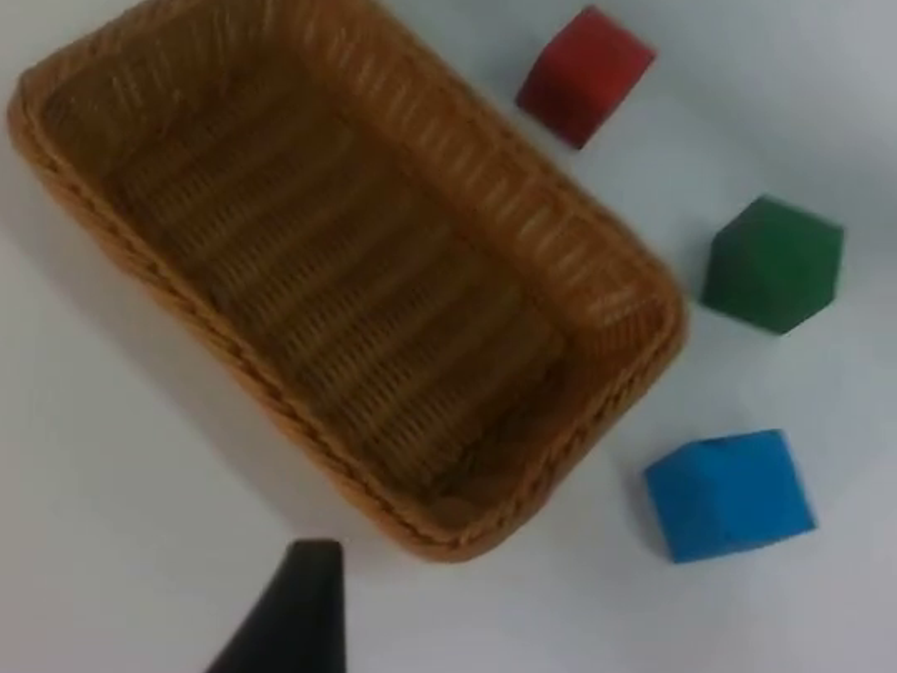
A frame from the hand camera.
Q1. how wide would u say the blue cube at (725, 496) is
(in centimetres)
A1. 6.5 cm

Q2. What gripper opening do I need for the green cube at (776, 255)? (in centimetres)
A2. 7.1 cm

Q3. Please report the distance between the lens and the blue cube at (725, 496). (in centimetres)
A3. 46.5 cm

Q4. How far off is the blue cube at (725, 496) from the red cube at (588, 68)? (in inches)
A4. 9.3 in

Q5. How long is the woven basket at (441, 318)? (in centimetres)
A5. 29.3 cm

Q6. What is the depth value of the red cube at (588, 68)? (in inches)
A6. 21.8 in

